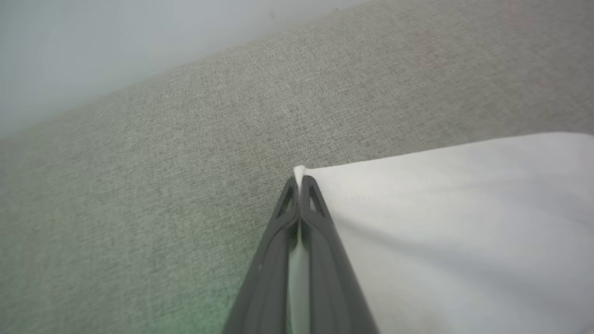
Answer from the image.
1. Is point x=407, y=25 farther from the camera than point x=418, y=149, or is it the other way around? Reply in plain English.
Point x=407, y=25 lies farther out.
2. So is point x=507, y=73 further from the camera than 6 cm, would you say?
Yes.
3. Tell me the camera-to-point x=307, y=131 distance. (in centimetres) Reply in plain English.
It's 10.8 cm away.
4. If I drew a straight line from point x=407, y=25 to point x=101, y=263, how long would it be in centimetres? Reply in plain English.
Around 20.4 cm.
